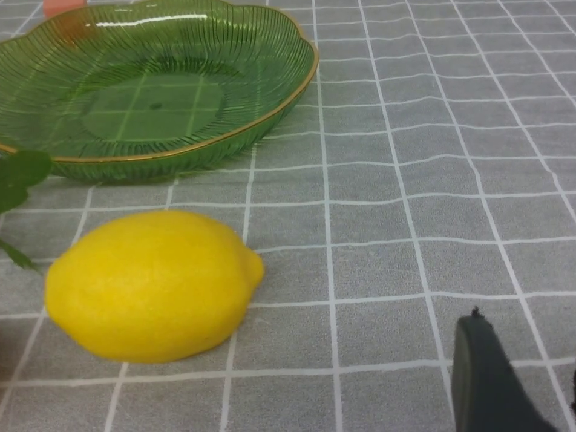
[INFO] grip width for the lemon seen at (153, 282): 0.086 m
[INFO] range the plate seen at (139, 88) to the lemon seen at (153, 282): 0.271 m
